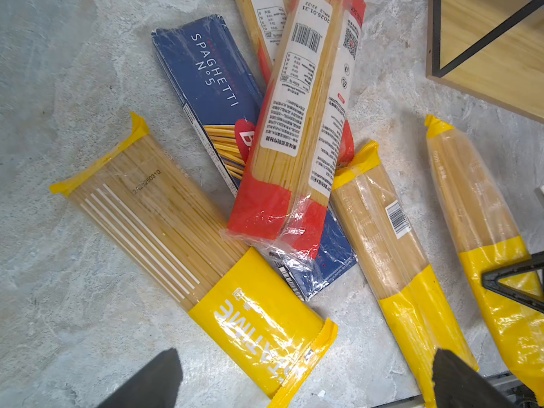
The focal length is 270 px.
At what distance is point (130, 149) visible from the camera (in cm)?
24.6

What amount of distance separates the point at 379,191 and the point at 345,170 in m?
0.046

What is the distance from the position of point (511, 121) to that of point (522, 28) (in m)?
0.168

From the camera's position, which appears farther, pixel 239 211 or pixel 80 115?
pixel 80 115

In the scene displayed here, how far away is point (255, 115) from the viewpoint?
27.1 cm

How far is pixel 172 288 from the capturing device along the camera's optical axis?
0.244m

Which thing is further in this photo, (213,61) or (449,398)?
(213,61)

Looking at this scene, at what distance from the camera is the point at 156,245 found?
9.55 inches

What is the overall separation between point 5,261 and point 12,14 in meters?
0.192

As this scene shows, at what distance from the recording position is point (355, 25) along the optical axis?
0.955ft

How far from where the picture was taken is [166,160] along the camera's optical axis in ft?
0.825

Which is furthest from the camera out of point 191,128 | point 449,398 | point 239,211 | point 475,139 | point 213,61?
point 475,139

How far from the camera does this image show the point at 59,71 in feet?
0.865

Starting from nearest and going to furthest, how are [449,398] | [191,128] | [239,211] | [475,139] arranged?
[449,398] < [239,211] < [191,128] < [475,139]

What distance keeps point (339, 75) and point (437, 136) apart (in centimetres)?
14.3

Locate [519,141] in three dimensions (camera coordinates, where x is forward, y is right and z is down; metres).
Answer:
(0.397, 0.409, -0.096)

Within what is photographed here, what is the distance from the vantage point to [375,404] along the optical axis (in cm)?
29.9

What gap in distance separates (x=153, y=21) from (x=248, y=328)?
288 mm

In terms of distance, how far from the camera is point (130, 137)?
247 mm

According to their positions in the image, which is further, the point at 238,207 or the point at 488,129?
the point at 488,129

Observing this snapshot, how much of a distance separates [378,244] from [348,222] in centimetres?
4.1

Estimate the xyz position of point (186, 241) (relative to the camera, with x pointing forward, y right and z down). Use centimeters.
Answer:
(24.8, -7.1, 3.0)

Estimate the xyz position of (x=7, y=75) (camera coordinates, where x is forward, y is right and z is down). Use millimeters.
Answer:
(256, -213, -99)
